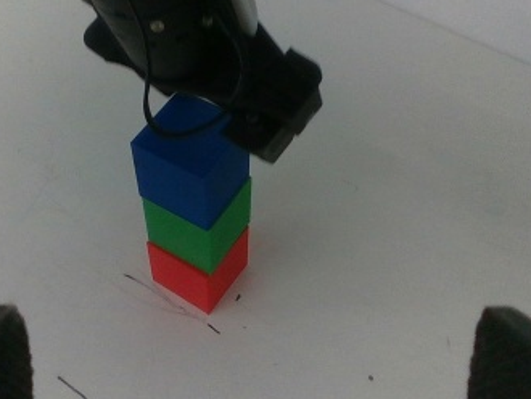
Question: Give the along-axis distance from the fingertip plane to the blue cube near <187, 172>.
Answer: The blue cube near <187, 172> is 10.4 in ahead.

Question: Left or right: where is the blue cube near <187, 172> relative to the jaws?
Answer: left

